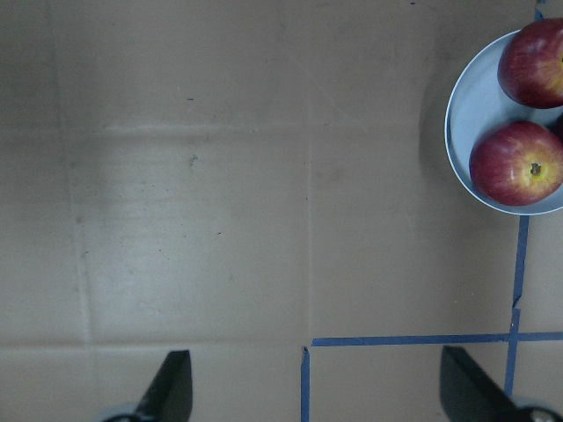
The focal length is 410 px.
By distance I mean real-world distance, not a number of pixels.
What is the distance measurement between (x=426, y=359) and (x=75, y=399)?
0.409m

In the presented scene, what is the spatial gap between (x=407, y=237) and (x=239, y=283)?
0.190 metres

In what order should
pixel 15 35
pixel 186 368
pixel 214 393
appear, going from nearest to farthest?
1. pixel 186 368
2. pixel 15 35
3. pixel 214 393

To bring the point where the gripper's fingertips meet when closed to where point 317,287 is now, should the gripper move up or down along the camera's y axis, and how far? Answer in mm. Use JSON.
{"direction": "down", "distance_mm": 25}

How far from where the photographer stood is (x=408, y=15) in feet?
1.318

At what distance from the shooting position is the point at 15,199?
16.88 inches

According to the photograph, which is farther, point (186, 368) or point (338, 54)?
point (338, 54)

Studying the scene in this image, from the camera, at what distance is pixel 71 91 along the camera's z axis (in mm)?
410

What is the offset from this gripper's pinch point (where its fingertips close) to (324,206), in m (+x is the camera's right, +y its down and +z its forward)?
(0.032, -0.064, 0.275)

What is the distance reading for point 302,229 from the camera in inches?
17.32

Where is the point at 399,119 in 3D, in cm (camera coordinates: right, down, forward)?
(12.1, -9.6, 42.0)

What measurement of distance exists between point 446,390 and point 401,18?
36.9cm

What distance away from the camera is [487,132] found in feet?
1.358

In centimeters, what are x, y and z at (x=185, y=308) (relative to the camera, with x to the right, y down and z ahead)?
(-10.8, 10.6, 45.4)

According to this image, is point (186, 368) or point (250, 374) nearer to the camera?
point (186, 368)

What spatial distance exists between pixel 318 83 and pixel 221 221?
176 millimetres

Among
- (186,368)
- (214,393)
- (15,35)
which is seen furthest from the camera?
(214,393)

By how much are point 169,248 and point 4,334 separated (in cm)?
21.4

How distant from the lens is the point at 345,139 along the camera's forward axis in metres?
0.423

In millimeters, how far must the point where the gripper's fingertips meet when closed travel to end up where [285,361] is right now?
328

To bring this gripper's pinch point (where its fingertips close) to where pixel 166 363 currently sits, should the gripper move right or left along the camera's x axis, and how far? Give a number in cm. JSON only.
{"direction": "left", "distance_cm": 5.0}

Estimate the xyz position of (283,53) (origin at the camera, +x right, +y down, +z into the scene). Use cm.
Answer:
(0.1, -15.9, 40.6)

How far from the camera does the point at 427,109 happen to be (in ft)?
1.374

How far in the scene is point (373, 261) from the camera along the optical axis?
448 mm

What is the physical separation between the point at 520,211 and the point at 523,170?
0.075 metres

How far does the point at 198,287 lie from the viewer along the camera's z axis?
45.0 centimetres

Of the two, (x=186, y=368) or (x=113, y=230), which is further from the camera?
(x=113, y=230)
